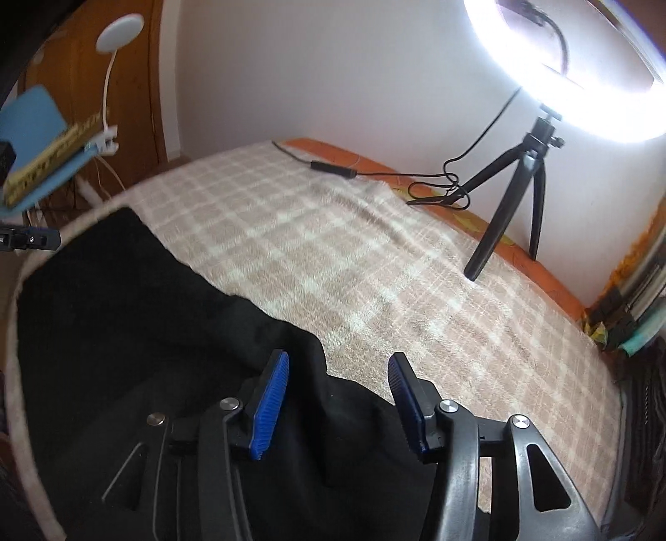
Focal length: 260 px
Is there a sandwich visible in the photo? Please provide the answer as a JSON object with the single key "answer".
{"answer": "no"}

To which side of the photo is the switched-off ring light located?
The ring light is switched on; upper right.

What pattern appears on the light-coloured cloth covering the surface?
The cloth bears a checked pattern of pale lines on a beige ground.

Need the closer of the spot near (145, 333) and point (190, 217) to the camera. Tell me briefly.
The spot near (145, 333) is closer.

Point (248, 182) and the black tripod near (516, 199): which is further from the camera? Tell me briefly.
Point (248, 182) is deeper.

